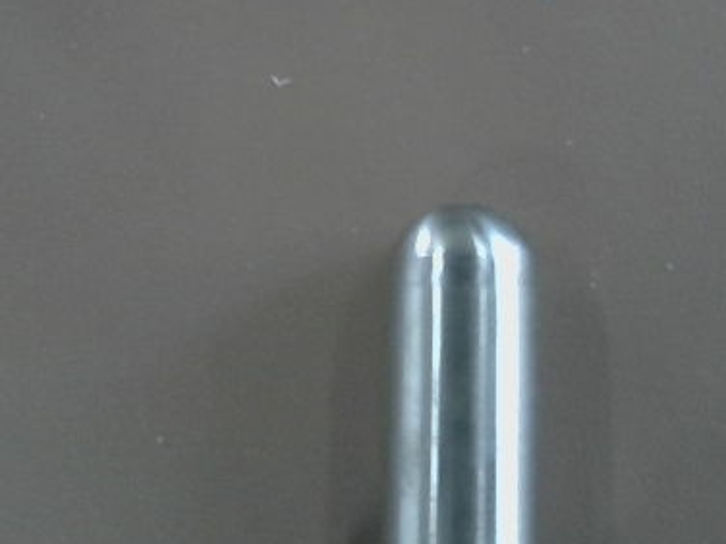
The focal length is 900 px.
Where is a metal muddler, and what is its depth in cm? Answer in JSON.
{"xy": [464, 296], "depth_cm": 15.4}
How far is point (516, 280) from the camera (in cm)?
15.7
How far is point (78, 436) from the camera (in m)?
0.16
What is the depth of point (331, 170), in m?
0.16
